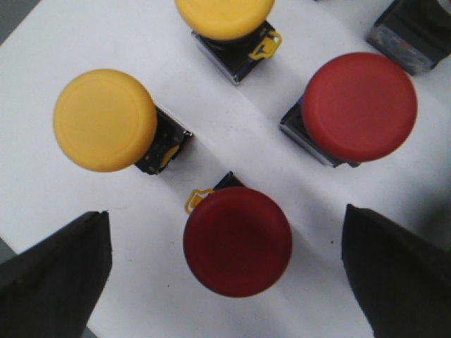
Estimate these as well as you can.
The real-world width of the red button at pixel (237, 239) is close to 3.8 cm.
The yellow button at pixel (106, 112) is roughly 3.7 cm across.
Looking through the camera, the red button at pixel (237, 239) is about 12.1 cm away.
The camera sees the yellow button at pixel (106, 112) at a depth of 12.5 cm.
